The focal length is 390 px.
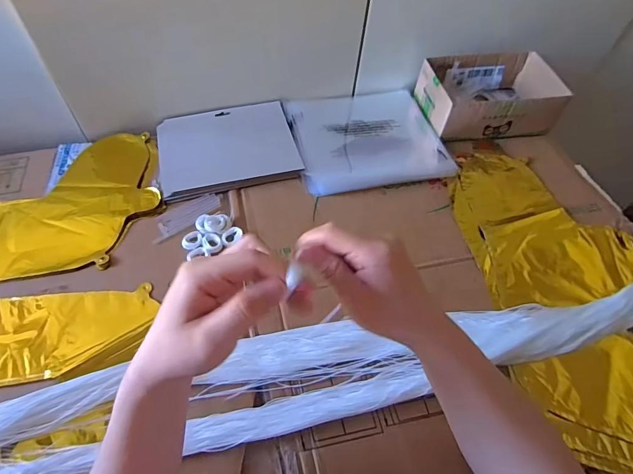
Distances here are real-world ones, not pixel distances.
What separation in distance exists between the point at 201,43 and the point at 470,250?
1.746 feet

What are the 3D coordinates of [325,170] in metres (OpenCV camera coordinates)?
(0.011, -0.099, 0.580)

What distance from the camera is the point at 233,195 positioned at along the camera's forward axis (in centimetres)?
55.1

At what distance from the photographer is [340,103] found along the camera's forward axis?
27.04 inches

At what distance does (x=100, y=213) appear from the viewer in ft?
1.682

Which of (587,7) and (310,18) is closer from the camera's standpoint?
(310,18)

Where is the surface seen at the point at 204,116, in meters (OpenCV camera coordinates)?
(-0.187, -0.200, 0.630)

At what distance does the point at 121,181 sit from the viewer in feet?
1.818

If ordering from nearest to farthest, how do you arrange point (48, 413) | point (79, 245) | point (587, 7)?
1. point (48, 413)
2. point (79, 245)
3. point (587, 7)

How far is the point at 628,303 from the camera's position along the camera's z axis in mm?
478

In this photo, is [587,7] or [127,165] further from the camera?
[587,7]

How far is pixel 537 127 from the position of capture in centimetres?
63.9

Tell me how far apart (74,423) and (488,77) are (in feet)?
2.538

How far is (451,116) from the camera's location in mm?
609

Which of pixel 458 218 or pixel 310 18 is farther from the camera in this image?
pixel 310 18

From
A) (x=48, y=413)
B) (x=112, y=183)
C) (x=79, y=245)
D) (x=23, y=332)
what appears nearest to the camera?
(x=48, y=413)

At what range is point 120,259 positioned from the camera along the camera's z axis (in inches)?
18.75

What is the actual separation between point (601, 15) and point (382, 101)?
16.45 inches

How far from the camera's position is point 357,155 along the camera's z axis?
1.994 feet

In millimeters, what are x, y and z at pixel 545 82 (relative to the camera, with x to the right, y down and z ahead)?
(357, -244, 660)

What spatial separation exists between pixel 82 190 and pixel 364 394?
47.4cm

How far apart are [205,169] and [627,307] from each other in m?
0.552

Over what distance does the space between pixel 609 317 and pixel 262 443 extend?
399 mm
